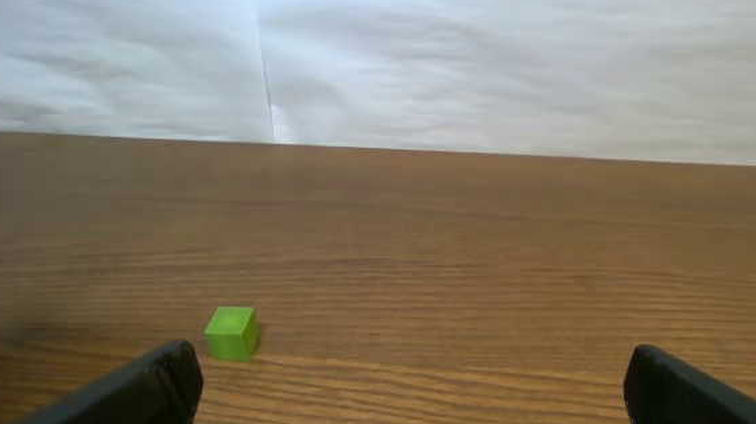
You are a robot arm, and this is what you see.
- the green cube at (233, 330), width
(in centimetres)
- about 3.6 cm
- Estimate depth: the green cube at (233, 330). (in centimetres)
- about 29.8 cm
